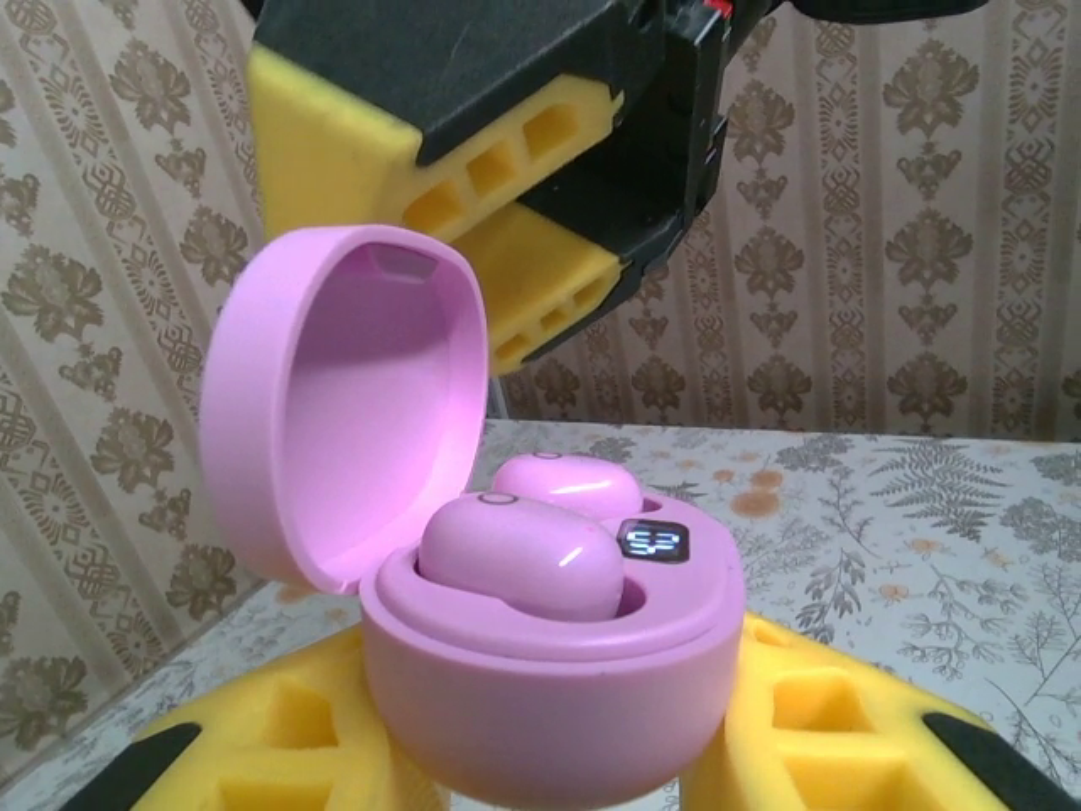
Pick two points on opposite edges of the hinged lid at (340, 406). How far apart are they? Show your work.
Actual size: about 3.9 cm
Endpoints: (309, 586), (373, 225)
Size in the image = sqrt((373 - 309)^2 + (586 - 225)^2) = 367 px
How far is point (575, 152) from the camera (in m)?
0.11
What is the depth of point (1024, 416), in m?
0.61
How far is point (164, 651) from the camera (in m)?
0.57
